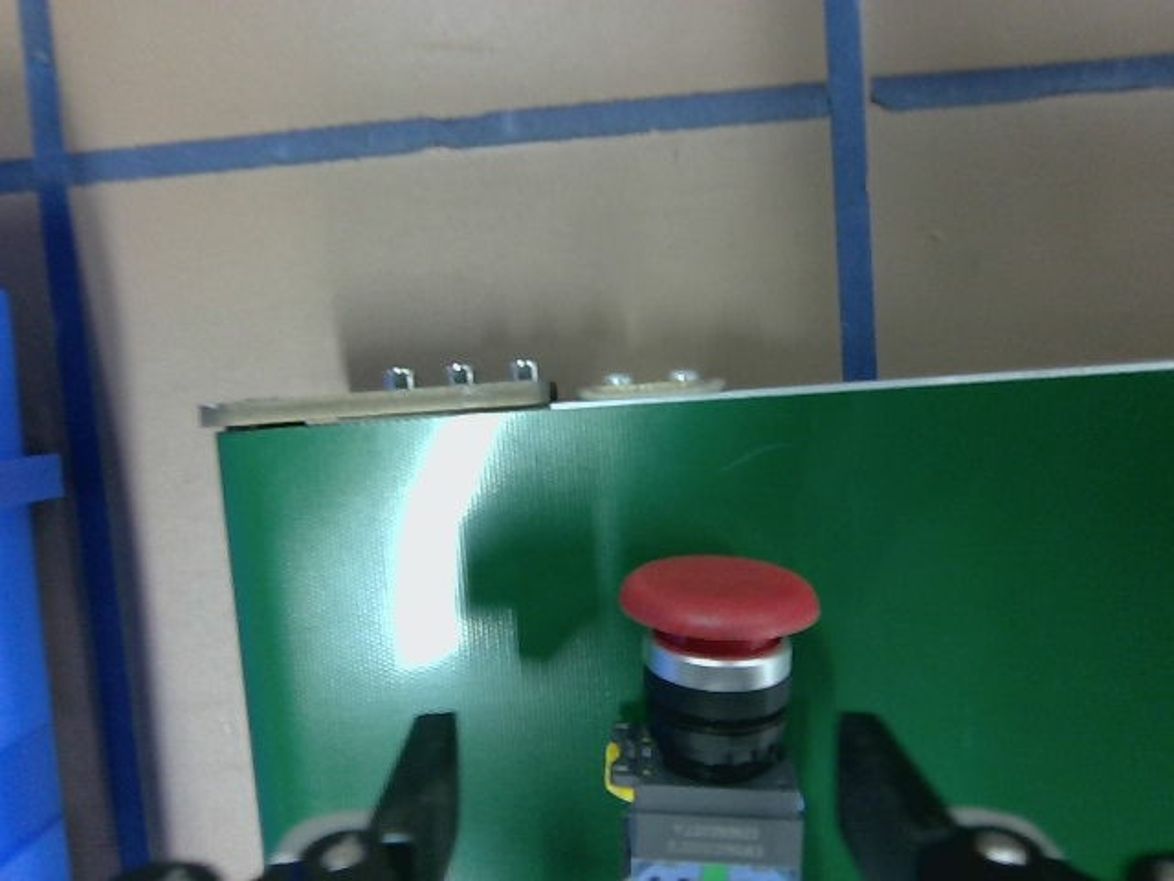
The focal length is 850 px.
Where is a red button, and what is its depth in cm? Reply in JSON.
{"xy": [736, 601], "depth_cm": 17.5}
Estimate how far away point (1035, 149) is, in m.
0.246
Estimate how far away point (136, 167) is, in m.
0.261
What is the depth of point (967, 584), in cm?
18.9
